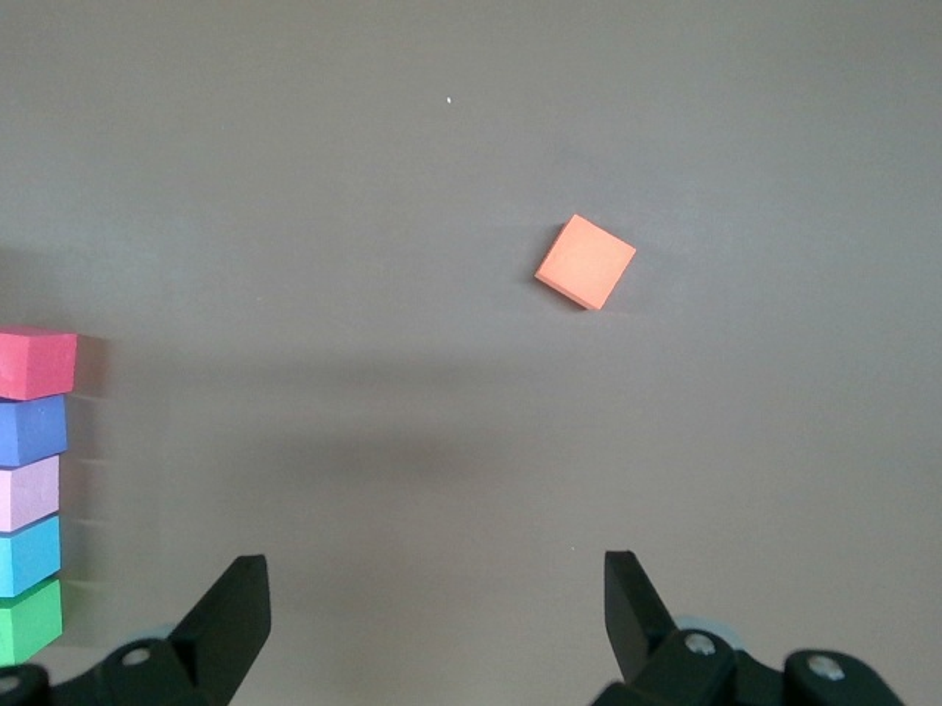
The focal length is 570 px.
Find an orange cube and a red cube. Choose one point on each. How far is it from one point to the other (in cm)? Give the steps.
Orange cube: pixel (583, 265), depth ≈ 48.5 cm
Red cube: pixel (37, 356), depth ≈ 53.0 cm
Gap in the image plane ≈ 50.9 cm
Depth gap = 53.0 − 48.5 = 4.5 cm
Total distance = √(gap in the image plane² + depth gap²) = √(50.9² + 4.5²) = 51.1 cm
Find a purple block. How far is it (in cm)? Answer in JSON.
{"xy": [27, 486], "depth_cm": 55.0}
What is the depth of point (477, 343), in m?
0.555
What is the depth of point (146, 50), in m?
0.546
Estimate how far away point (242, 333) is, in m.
0.567
